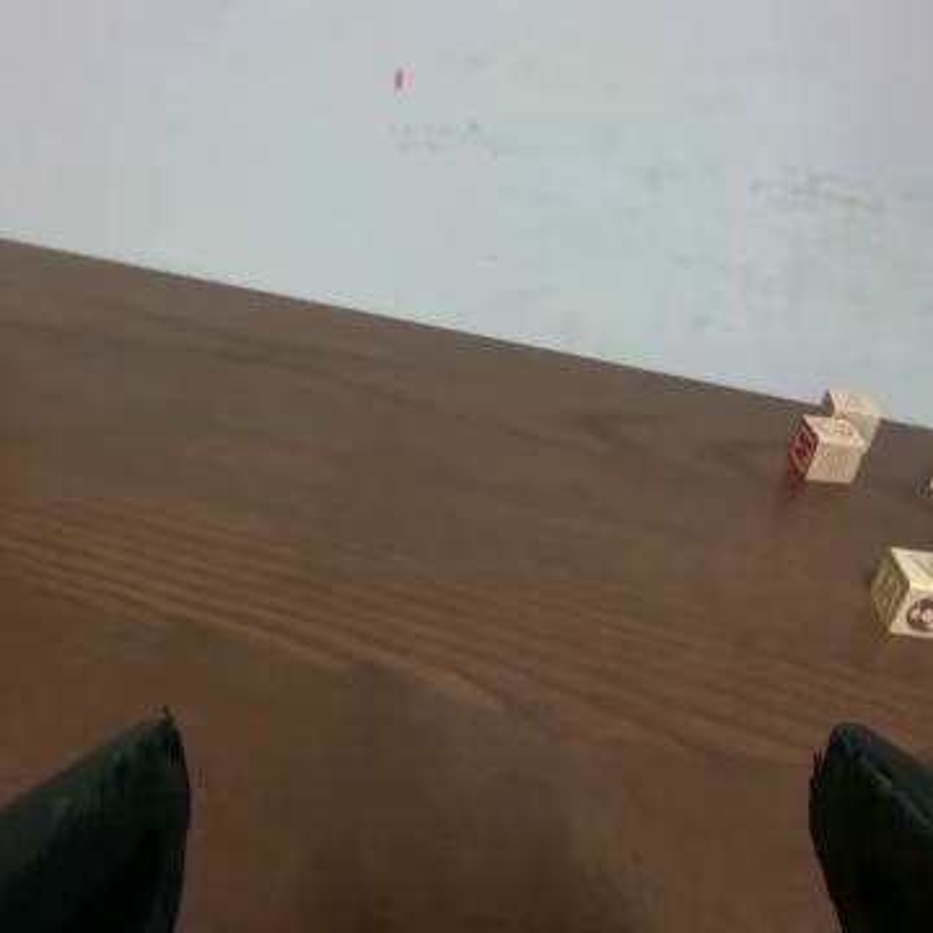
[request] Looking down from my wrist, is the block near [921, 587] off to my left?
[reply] No.
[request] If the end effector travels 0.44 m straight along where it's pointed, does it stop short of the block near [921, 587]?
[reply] No.
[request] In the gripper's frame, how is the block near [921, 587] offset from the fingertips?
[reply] Right by 0.189 m, down by 0.143 m and forward by 0.246 m.
